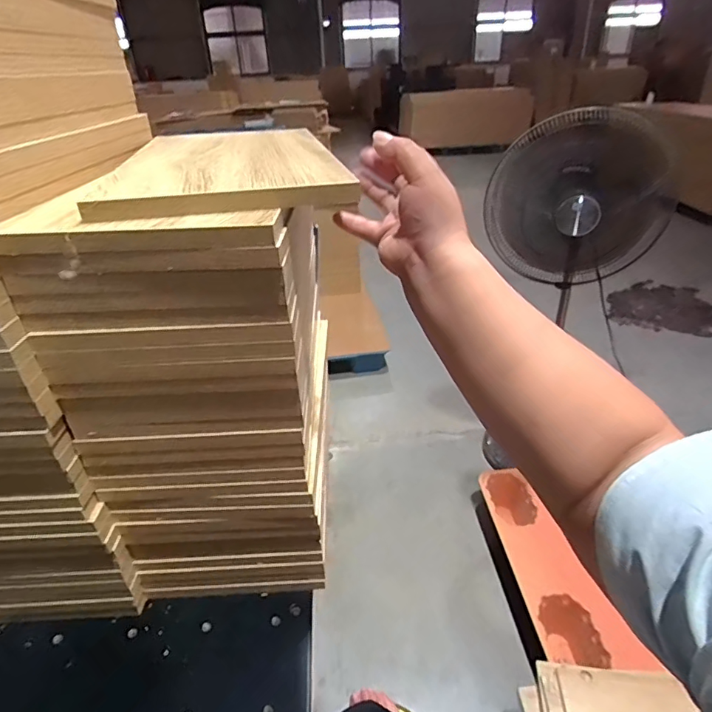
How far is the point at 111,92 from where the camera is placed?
523 millimetres

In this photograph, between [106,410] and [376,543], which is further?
[376,543]

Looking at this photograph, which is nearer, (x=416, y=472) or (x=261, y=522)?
(x=261, y=522)

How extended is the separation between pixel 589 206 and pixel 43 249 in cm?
124.9

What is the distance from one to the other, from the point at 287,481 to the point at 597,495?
10.42 inches

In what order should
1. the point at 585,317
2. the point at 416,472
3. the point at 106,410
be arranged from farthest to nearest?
the point at 416,472 → the point at 585,317 → the point at 106,410

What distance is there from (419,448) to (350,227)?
1.65 meters

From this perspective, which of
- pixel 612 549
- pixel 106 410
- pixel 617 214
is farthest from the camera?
pixel 617 214

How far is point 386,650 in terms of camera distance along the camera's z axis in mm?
1348

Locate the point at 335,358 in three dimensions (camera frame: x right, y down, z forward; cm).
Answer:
(-9.8, 1.3, 234.4)

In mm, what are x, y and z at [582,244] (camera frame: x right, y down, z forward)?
(673, -331, 1441)

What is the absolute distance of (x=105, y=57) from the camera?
509mm

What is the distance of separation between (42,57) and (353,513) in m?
1.57

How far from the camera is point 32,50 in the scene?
399 mm

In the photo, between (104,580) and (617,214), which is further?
(617,214)

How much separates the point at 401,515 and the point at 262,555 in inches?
53.48

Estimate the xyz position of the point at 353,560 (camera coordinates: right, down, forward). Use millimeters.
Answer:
(-8, 652, 1546)

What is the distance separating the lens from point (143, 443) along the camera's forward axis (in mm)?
428

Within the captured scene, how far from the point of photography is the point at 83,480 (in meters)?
0.44

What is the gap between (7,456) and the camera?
39.6 cm

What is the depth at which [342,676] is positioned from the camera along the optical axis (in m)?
1.31

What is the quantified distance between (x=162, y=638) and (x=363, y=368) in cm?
182.6

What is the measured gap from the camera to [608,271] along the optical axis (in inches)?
58.05
